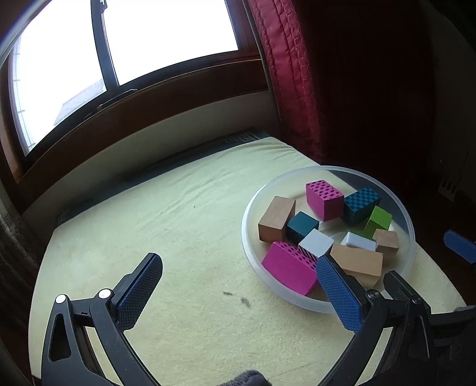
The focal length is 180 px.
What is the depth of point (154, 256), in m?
0.09
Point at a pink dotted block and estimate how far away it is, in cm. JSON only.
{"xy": [286, 263], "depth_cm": 16.2}
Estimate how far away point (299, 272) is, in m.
0.15
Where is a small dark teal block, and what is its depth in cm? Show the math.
Position in the image: (301, 224)
Edge pixels: (286, 237), (312, 217)
Apparent size = sqrt((312 - 286)^2 + (237 - 217)^2) = 33 px
Physical size ≈ 3.8 cm
Distance = focal length * physical size / apparent size = 180 * 3.8 / 33 = 20.7 cm
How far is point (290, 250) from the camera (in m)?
0.17
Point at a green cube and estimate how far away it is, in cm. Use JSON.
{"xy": [380, 219], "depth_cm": 17.3}
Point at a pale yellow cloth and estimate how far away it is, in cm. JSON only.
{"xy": [195, 335], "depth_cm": 14.9}
